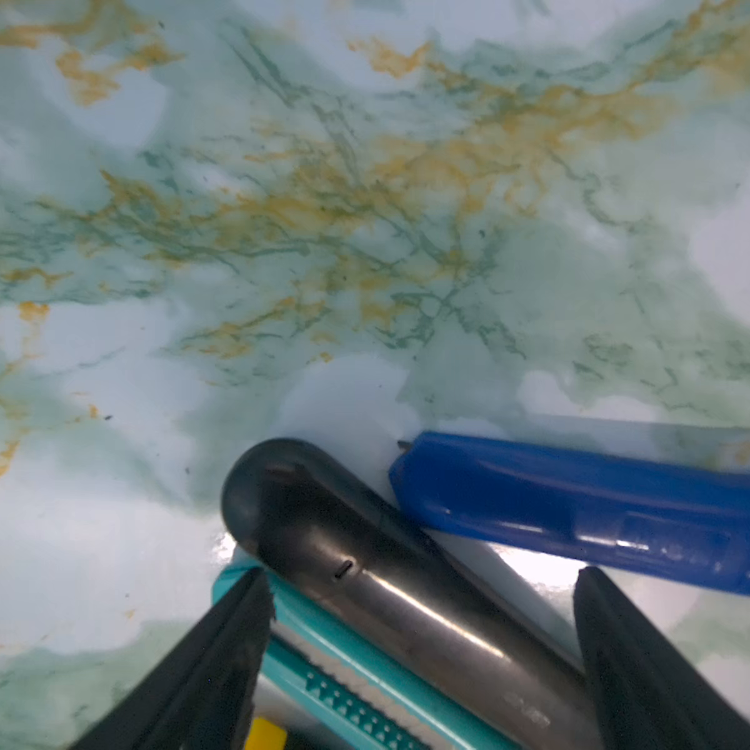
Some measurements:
how far forward must the claw go to be level with the blue plastic knife located at (672, 520) approx. 1.1 cm
left or right of the gripper, the blue plastic knife located at (672, 520)? right
Which direction, left or right, aligns the end effector with the ribbed teal knife located at (346, 689)? left
Measure how far the art knife located at (380, 584) is from the gripper's fingertips. approx. 0.8 cm
